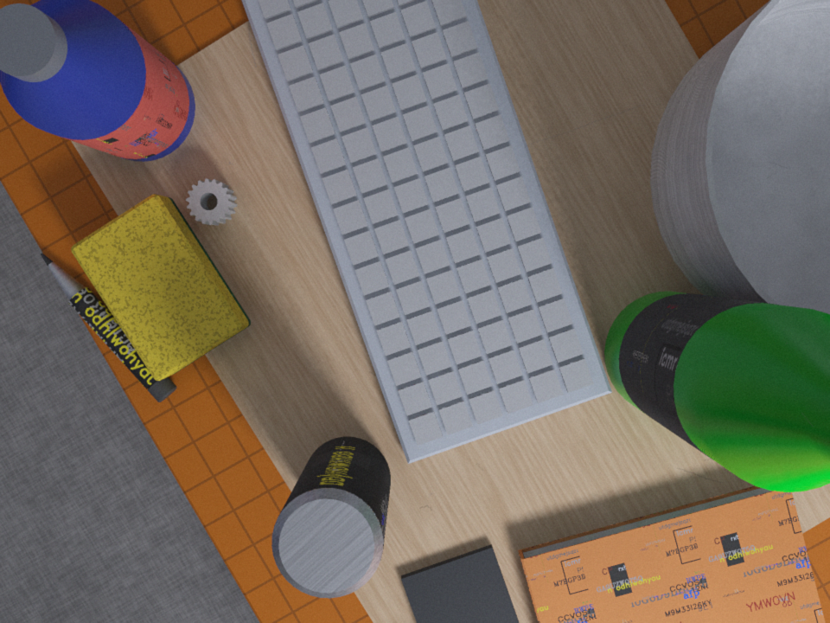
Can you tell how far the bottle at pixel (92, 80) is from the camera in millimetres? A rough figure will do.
Somewhere near 413 millimeters.
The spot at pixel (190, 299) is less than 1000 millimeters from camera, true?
yes
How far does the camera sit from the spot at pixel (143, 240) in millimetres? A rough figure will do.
The camera is 520 millimeters from the spot at pixel (143, 240).
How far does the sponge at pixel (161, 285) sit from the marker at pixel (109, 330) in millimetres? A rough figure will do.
The distance is about 51 millimeters.
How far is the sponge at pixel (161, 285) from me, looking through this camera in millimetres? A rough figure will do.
521 millimeters or so.
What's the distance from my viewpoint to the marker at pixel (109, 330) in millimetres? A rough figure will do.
I'd estimate 543 millimeters.
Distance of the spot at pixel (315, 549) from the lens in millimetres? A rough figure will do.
Depth: 427 millimeters.
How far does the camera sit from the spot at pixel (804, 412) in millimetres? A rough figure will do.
Roughly 320 millimeters from the viewpoint.
